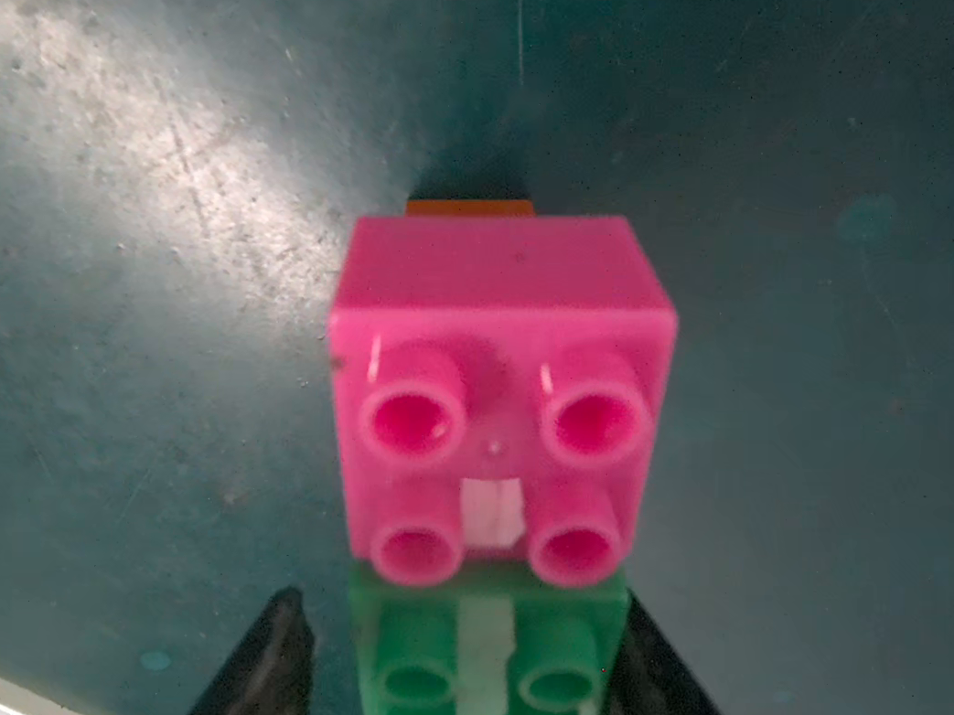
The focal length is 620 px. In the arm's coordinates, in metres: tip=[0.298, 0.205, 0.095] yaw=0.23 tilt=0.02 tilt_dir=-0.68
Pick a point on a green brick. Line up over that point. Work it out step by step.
Green brick: pixel (486, 654)
Where the gripper would land: (431, 630)
Error right in the picture ≈ 0.007 m
Error up in the picture ≈ 0.015 m (measured in the arm's xy plane; from this camera angle, the point appears below the landing spot)
Picture right, in the arm's axes = (cos(yaw), sin(yaw)) = (cos(0.23), sin(0.23)) = (0.974, 0.228)
Picture up, in the arm's axes = (-sin(yaw), cos(yaw)) = (-0.228, 0.974)
Move = error right * picture right + error up * picture up = 0.007 * (0.974, 0.228) + 0.015 * (-0.228, 0.974) = (0.003, 0.016) m
New position = tip + move = (0.298, 0.205) + (0.003, 0.016) = (0.301, 0.221) m
Distance to move = sqrt(0.003^2 + 0.016^2) = 0.016 m
Lined up before moving (within 0.02 m)? 0.016 < 0.02, so yes
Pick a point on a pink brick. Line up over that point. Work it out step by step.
Pink brick: pixel (504, 325)
Where the gripper would land: (431, 630)
Error right in the picture ≈ 0.007 m
Error up in the picture ≈ 0.057 m
Picture right, in the arm's axes = (cos(yaw), sin(yaw)) = (cos(0.23), sin(0.23)) = (0.974, 0.228)
Picture up, in the arm's axes = (-sin(yaw), cos(yaw)) = (-0.228, 0.974)
Move = error right * picture right + error up * picture up = 0.007 * (0.974, 0.228) + 0.057 * (-0.228, 0.974) = (-0.006, 0.057) m
New position = tip + move = (0.298, 0.205) + (-0.006, 0.057) = (0.292, 0.262) m
Distance to move = sqrt((-0.006)^2 + 0.057^2) = 0.057 m
Lined up before moving (within 0.02 m)? 0.057 >= 0.02, so no
